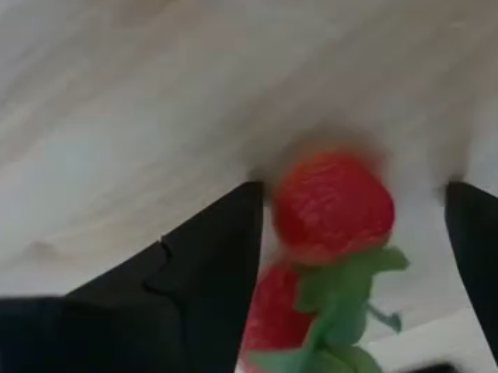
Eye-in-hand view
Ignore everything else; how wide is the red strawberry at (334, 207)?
Just about 0.025m.

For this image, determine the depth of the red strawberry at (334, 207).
0.096m.

